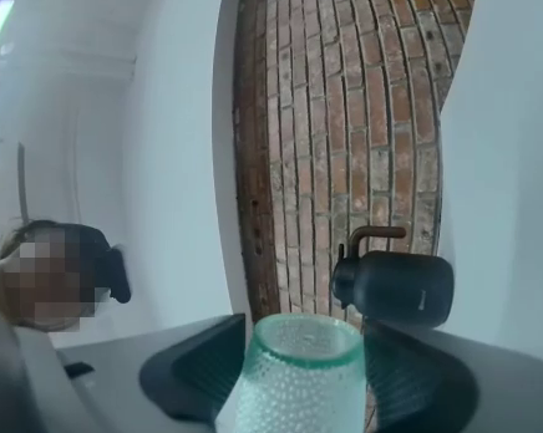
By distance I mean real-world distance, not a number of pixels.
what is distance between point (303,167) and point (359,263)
Somewhere around 362 millimeters.
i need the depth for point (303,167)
579 millimeters or so.
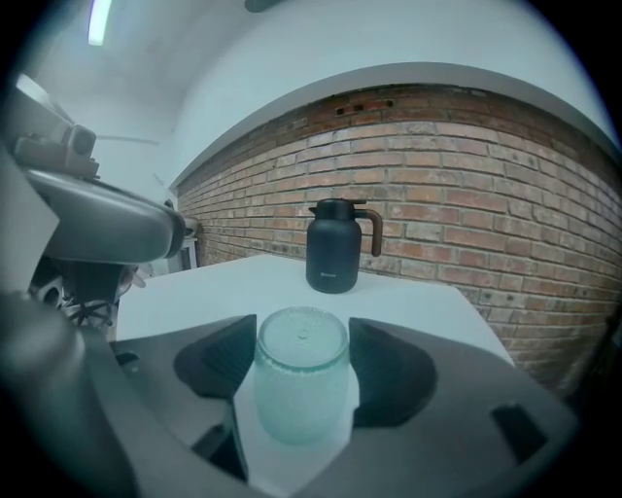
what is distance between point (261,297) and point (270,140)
Somewhere around 743 millimeters.
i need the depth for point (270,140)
643 millimeters or so.
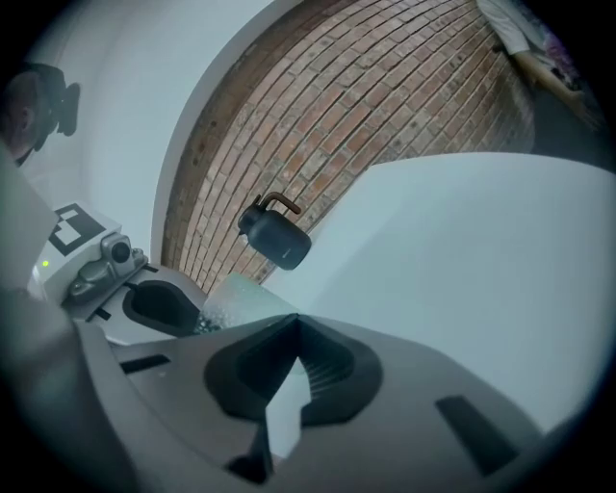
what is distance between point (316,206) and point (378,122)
Somewhere around 383 millimeters.
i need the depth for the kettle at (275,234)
385 millimeters or so.
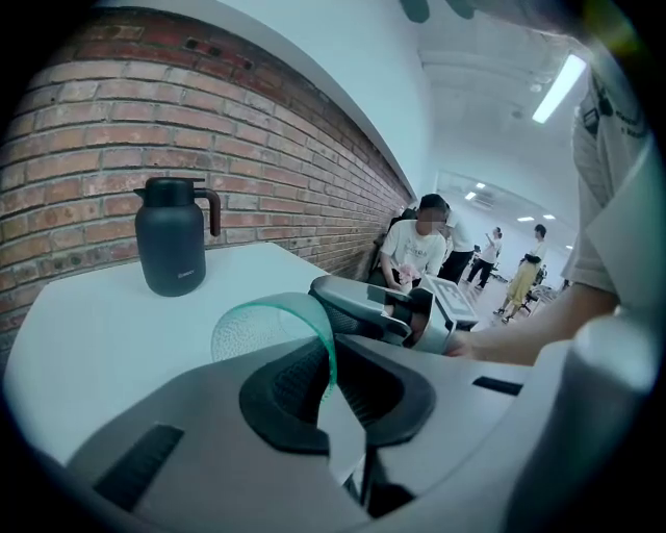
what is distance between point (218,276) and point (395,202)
Somewhere around 2031 millimeters.
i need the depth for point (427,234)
1034 millimeters or so.
